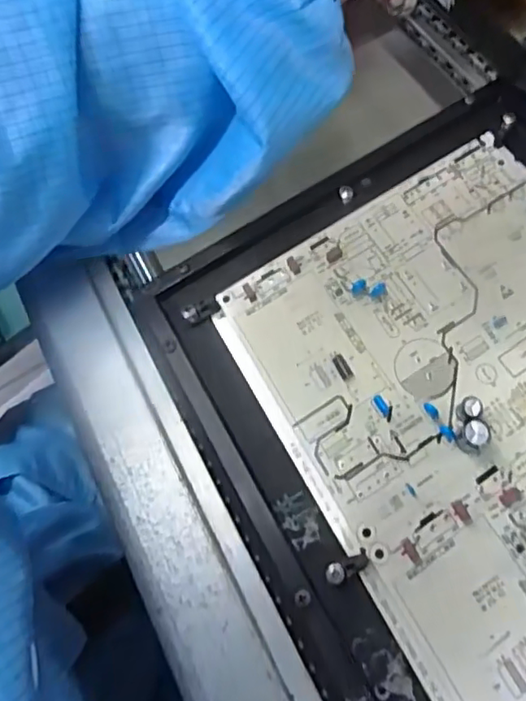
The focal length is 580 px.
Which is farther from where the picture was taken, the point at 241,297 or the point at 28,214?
the point at 241,297

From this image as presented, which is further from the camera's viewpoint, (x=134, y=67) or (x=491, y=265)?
(x=491, y=265)

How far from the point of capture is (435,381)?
0.290 meters

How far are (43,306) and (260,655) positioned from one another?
7.66 inches

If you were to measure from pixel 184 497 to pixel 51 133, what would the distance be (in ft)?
0.554

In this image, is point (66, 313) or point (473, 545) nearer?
point (473, 545)

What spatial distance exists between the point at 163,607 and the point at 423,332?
169 mm

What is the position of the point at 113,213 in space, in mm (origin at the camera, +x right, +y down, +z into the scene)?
(-73, -71, 287)

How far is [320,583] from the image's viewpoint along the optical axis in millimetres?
277

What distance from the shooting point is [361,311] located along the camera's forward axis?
1.001 ft

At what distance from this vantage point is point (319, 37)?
22.2 centimetres

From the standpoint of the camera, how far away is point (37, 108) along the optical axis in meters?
0.218

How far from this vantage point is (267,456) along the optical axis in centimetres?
29.6

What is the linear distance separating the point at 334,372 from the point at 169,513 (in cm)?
9.9

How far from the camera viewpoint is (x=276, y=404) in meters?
0.299

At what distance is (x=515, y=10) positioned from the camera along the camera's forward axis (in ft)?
0.902

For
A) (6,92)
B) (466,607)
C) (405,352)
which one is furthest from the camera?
(405,352)

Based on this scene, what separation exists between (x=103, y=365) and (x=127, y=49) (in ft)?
0.514

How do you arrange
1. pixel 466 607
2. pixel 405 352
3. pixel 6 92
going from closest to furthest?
1. pixel 6 92
2. pixel 466 607
3. pixel 405 352

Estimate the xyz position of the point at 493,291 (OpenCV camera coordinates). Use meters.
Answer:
(0.124, -0.034, 0.296)

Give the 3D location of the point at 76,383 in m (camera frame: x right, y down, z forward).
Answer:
(-0.091, 0.011, 0.310)

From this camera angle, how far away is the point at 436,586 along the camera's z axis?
26.9 cm

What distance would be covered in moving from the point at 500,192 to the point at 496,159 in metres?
0.022
